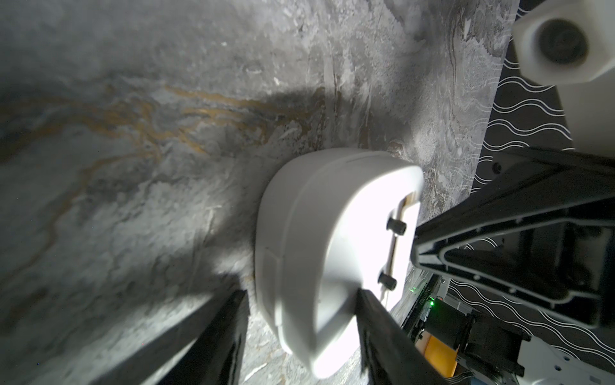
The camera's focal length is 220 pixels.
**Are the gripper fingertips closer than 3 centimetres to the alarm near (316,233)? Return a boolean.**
false

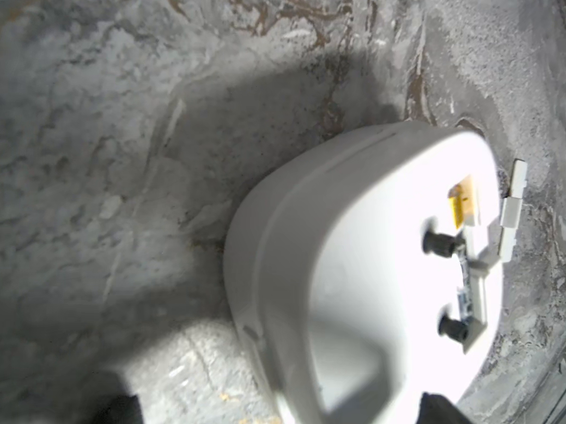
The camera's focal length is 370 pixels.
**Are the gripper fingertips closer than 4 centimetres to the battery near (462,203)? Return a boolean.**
false

